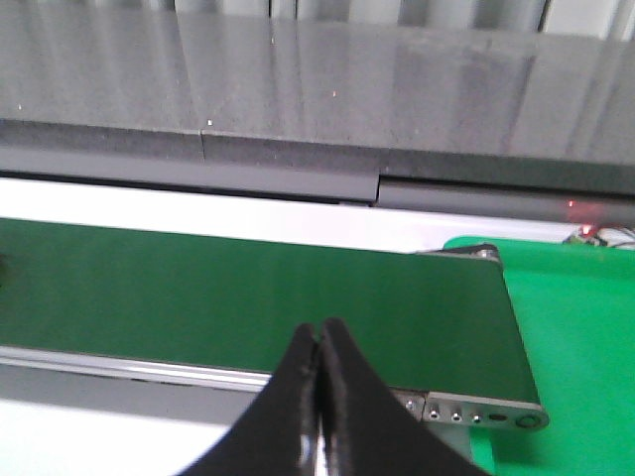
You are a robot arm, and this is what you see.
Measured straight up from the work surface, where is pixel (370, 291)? 2.7 in.
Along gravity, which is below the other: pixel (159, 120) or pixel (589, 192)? Pixel (589, 192).
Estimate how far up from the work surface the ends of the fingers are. 10.2 in.
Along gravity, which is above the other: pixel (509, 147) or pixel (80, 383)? Pixel (509, 147).
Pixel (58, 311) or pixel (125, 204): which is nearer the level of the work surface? Pixel (125, 204).
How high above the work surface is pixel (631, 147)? 3.6 in.
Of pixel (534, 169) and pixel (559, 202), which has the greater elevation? Pixel (534, 169).
